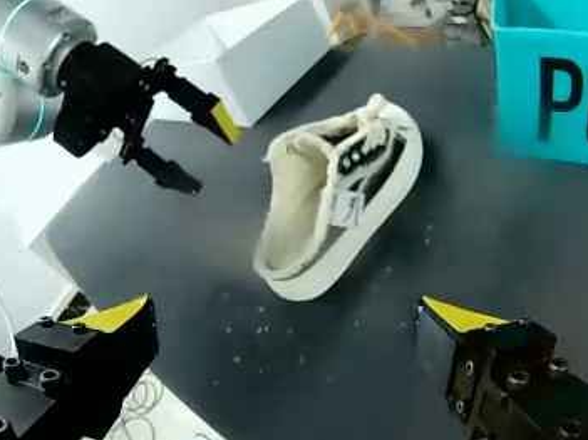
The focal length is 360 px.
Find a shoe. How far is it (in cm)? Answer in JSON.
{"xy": [344, 169], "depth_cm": 32.3}
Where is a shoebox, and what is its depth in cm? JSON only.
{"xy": [247, 52], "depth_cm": 57.5}
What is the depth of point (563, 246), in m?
0.248
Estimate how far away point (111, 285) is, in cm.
45.3
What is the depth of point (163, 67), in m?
0.302
